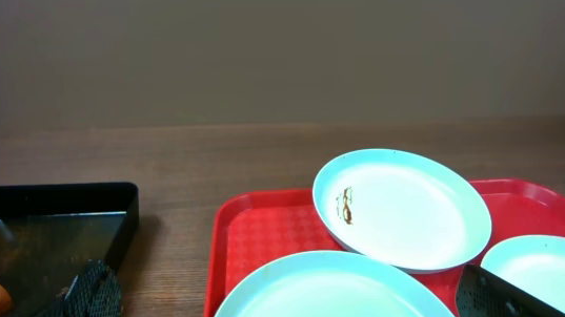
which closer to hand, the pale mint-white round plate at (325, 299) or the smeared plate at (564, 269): the pale mint-white round plate
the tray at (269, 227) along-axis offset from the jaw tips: 231mm
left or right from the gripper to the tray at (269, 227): left
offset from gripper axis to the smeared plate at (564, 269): right 260mm, then down 156mm
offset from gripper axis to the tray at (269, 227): left 18mm, then down 151mm
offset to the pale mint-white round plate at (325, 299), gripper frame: right 32mm, then down 150mm, then forward 131mm
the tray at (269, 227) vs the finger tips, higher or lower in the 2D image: higher
